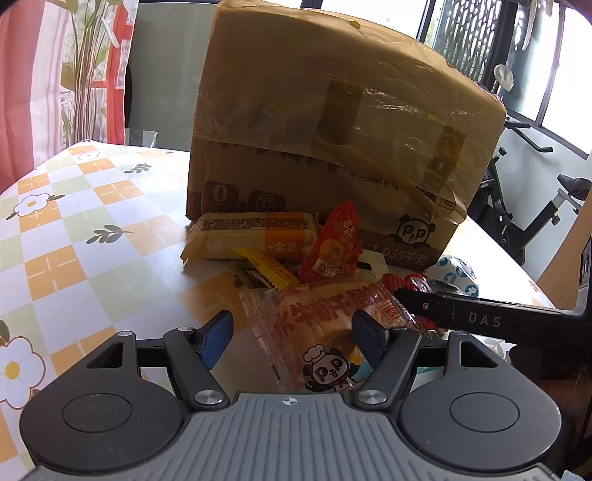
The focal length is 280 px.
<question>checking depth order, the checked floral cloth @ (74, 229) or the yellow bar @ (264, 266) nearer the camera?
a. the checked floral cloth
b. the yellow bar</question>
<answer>b.</answer>
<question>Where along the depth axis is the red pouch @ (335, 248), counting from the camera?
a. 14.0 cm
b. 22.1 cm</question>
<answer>b.</answer>
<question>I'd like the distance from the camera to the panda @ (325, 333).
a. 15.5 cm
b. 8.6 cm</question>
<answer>a.</answer>
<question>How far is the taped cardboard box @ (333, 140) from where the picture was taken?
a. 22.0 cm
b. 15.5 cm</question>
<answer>a.</answer>
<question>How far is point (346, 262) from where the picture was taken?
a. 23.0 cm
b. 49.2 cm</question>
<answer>a.</answer>
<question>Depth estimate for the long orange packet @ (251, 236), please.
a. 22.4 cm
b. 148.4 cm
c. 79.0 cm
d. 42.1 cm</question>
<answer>a.</answer>
